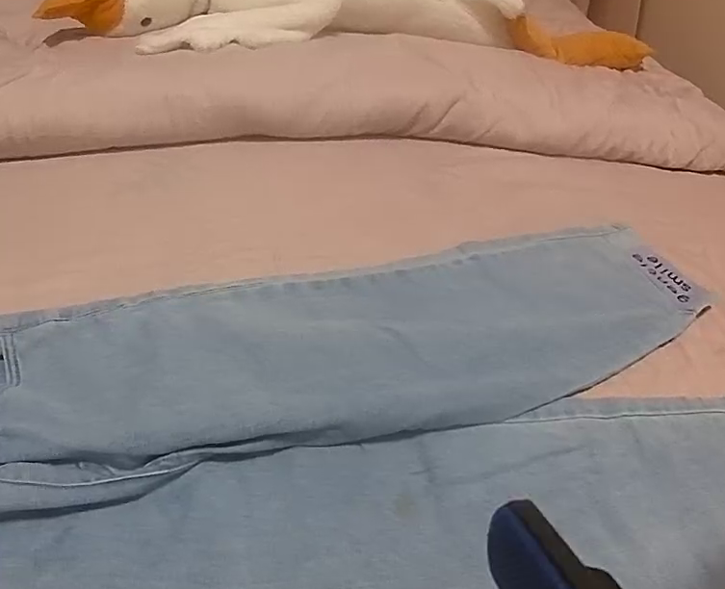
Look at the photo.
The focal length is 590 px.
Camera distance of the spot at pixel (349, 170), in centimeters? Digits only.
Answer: 57.7
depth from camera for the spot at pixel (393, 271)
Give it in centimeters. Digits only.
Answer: 44.8
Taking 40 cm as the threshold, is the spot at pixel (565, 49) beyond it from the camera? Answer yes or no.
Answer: Yes.
